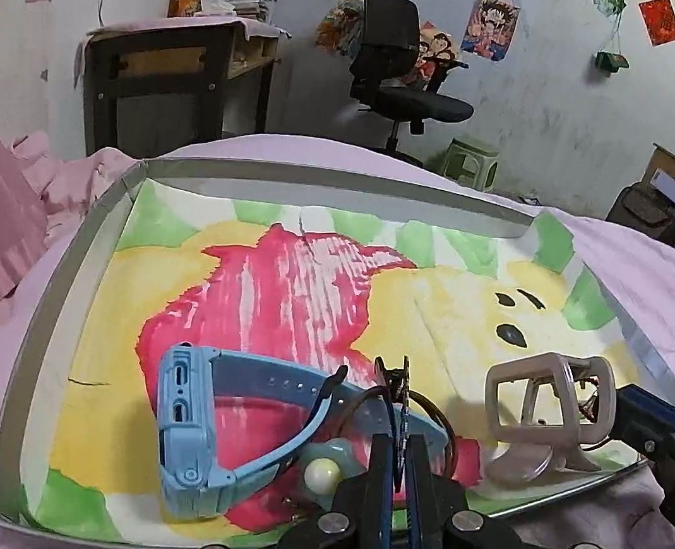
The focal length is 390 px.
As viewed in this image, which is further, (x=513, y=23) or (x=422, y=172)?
(x=513, y=23)

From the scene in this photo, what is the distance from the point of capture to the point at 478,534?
59 mm

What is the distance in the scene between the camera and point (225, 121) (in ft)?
6.13

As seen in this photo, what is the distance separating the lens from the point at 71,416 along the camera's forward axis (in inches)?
4.98

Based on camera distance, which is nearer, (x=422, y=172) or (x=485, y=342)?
(x=485, y=342)

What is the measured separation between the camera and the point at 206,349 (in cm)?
12.9

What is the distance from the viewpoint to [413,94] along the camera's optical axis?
1534mm

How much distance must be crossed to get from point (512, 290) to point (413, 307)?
0.10 meters

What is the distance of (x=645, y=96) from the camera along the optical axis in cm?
176.6

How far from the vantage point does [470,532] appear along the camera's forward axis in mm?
60

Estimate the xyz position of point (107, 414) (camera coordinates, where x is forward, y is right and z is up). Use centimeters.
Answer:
(13.3, -9.7, -5.1)

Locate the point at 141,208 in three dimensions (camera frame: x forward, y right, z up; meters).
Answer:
(0.240, -0.134, 0.050)

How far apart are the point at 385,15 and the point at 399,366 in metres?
1.76

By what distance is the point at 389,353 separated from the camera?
19.0cm

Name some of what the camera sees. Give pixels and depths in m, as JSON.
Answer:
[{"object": "chunky light-blue plastic watch", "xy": [201, 432], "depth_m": 0.096}, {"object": "black hair clip", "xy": [396, 400], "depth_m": 0.142}, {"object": "pale round bead", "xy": [322, 474], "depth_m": 0.107}]

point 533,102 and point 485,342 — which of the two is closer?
point 485,342

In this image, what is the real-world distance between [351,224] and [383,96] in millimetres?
1414

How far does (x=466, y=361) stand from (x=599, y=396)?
82 mm
